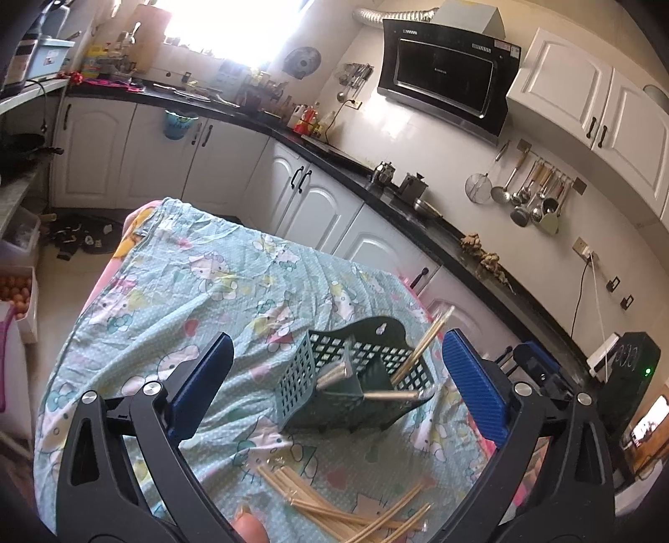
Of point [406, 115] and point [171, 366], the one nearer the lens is point [171, 366].
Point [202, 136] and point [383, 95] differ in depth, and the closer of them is point [202, 136].
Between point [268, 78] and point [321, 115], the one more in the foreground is point [268, 78].
